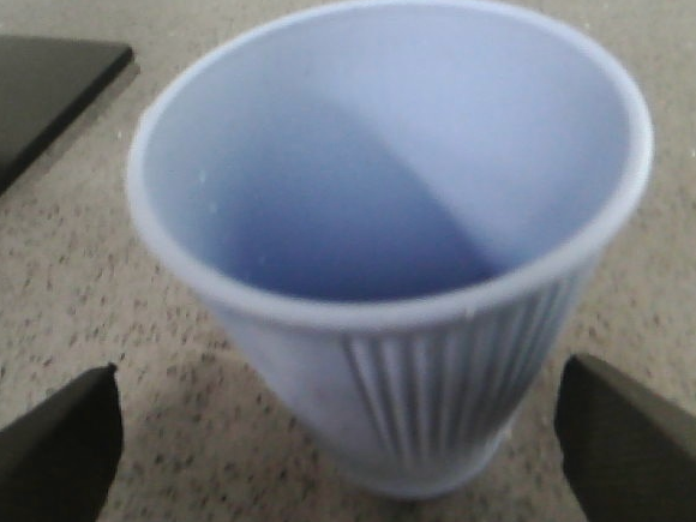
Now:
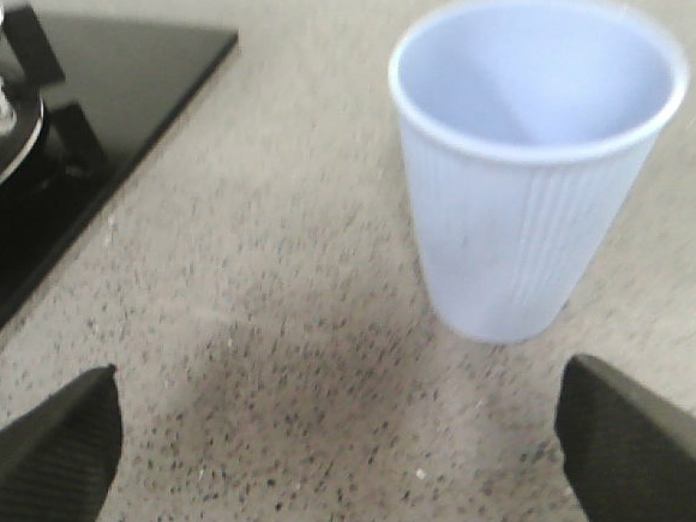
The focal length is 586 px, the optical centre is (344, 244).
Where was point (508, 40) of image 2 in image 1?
[382, 61]
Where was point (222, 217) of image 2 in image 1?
[62, 299]
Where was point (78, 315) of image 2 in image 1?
out of view
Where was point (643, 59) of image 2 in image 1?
[589, 93]
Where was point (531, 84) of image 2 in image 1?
[427, 128]
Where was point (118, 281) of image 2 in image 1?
out of view
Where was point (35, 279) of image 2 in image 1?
out of view
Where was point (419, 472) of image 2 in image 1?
out of view
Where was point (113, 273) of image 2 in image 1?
out of view
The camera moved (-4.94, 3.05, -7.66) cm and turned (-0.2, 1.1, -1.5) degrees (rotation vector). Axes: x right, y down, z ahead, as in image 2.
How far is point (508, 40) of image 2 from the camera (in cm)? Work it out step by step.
Same point in image 1: (382, 61)
Lens distortion: small
Corrected for the turn = (382, 61) rotated by (0.2, -1.1, 1.5) degrees = (376, 60)
Shift in x = 376 - 508 = -132 px
Pixels from centre = 376 - 344 = 32 px
Depth = (focal length * move right - pixels from centre * move ahead) / shift = (586 * (-4.94) - 32 * (-7.66)) / (-132) = (-2894.84 - (-245.12)) / (-132) = -2649.72 / (-132) = 20.1 cm
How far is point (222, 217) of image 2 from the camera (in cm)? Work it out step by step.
Same point in image 1: (62, 299)
Lens distortion: small
Corrected for the turn = (62, 299) rotated by (0.2, -1.1, 1.5) degrees = (47, 290)
Shift in x = 47 - 222 = -175 px
Pixels from centre = 47 - 344 = -297 px
Depth = (focal length * move right - pixels from centre * move ahead) / shift = (586 * (-4.94) - (-297) * (-7.66)) / (-175) = (-2894.84 - 2275.02) / (-175) = -5169.86 / (-175) = 29.5 cm
